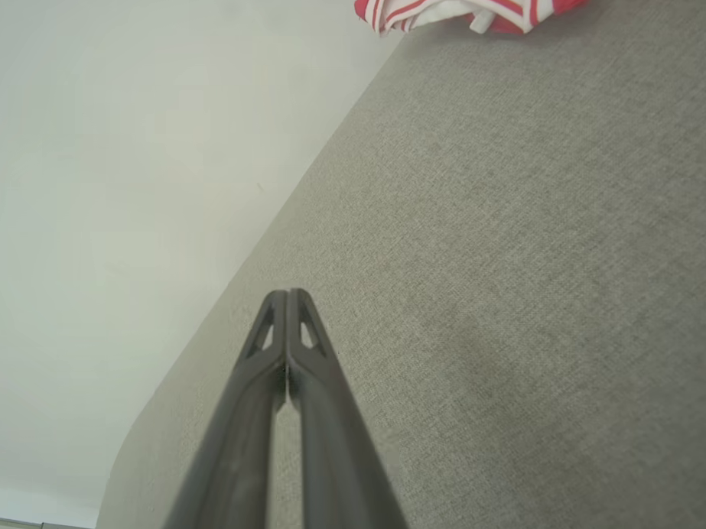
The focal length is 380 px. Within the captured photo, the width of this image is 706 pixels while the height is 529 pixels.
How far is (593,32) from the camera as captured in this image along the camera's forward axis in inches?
8.30

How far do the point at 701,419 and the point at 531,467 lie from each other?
5.0 centimetres

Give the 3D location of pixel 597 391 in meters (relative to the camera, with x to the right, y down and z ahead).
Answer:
(0.080, 0.042, 0.131)

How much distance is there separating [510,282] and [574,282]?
0.025m

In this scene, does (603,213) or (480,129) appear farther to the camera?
(480,129)

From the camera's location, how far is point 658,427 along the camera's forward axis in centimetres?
11.6

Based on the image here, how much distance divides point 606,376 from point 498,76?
20.0 cm

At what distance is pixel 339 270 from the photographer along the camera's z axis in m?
0.283

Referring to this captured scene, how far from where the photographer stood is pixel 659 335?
0.416 feet

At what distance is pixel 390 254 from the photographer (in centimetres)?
24.9

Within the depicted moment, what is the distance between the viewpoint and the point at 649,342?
0.419ft

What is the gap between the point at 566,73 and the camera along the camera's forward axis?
21.1 centimetres

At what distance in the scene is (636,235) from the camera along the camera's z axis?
0.146m

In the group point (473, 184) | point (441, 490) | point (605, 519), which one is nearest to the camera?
point (605, 519)

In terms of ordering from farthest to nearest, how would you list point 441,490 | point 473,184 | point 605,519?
1. point 473,184
2. point 441,490
3. point 605,519

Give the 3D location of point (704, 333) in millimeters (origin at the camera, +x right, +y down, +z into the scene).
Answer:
(104, 21, 120)

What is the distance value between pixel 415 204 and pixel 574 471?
0.171m

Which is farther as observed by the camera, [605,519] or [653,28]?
[653,28]

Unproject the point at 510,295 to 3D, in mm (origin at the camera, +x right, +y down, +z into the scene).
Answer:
(67, 13, 170)

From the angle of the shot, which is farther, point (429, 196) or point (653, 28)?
point (429, 196)

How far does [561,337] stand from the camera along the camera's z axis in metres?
0.147

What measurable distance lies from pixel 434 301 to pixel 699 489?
0.384 feet

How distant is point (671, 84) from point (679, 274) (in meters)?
0.084
